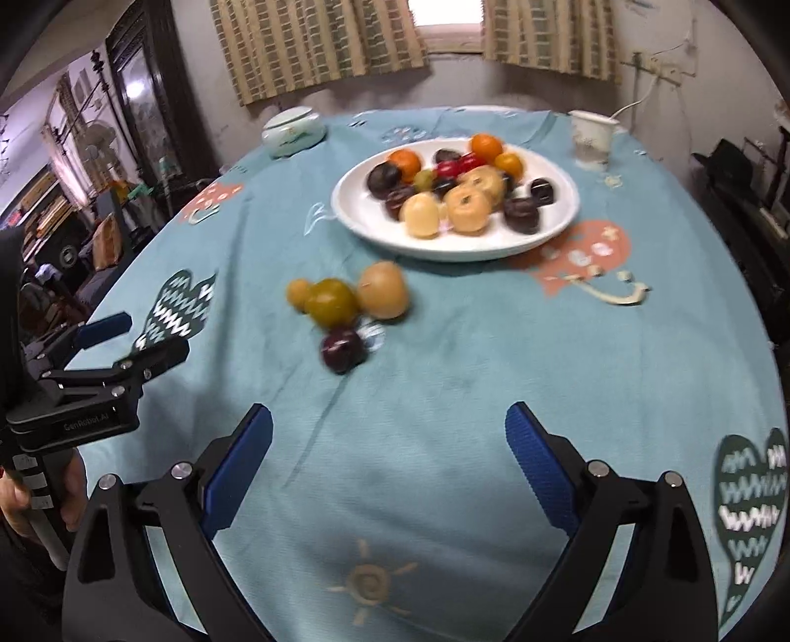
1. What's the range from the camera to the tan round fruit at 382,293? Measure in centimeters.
20 cm
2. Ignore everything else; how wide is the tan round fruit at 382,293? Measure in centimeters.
4 cm
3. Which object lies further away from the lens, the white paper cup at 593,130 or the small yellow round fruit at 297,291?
The white paper cup
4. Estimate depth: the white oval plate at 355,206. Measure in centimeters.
31 cm
